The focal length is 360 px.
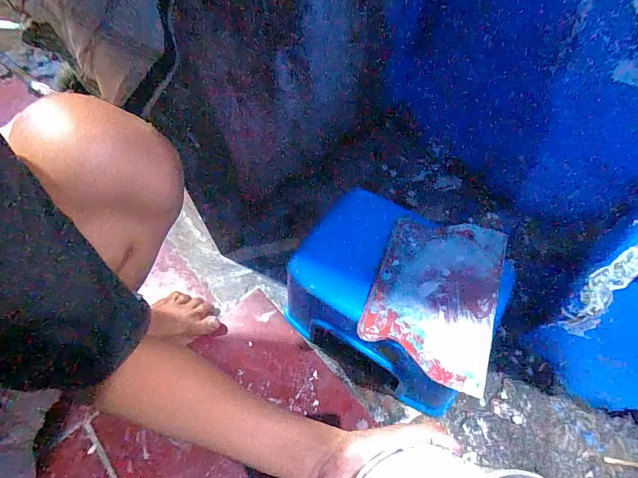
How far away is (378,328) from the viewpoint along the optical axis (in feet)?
1.342

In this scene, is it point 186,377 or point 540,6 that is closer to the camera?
point 186,377

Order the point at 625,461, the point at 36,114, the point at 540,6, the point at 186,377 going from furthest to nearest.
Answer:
the point at 625,461 > the point at 540,6 > the point at 186,377 > the point at 36,114

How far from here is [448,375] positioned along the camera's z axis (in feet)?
1.232

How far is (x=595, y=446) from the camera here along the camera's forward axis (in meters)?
0.473

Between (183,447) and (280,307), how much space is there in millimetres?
231

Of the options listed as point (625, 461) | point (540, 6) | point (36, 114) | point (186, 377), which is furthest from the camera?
point (625, 461)

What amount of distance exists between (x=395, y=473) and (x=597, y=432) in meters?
0.385

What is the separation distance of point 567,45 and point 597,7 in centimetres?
4.8

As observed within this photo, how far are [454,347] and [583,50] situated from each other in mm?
407

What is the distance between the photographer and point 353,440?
318 millimetres

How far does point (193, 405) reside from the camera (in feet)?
1.109

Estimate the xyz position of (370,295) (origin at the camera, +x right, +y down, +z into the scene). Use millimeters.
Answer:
(63, 69, 434)

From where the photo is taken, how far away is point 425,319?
0.413 metres

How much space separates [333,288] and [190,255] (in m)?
0.338

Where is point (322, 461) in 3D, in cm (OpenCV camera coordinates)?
(0.4, 19.4, 31.3)

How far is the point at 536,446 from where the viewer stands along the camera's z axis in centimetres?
47.4

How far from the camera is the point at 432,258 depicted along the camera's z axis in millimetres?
453

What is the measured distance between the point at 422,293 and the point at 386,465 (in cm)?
19.2

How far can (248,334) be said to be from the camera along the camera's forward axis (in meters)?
0.575

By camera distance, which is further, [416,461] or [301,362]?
[301,362]

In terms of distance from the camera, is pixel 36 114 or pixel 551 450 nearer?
pixel 36 114

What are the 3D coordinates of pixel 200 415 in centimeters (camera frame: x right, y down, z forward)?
(-10.7, 16.2, 33.7)
